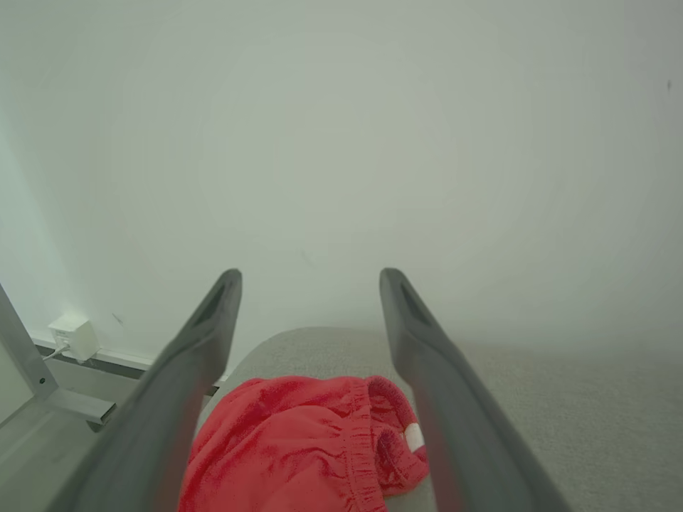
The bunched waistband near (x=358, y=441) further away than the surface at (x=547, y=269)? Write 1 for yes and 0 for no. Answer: 0
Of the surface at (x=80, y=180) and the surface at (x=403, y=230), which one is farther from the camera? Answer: the surface at (x=80, y=180)
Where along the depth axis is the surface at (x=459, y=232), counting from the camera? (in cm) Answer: ~47 cm
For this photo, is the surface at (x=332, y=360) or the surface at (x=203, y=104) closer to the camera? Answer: the surface at (x=332, y=360)
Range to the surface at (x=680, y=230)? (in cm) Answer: ~41 cm
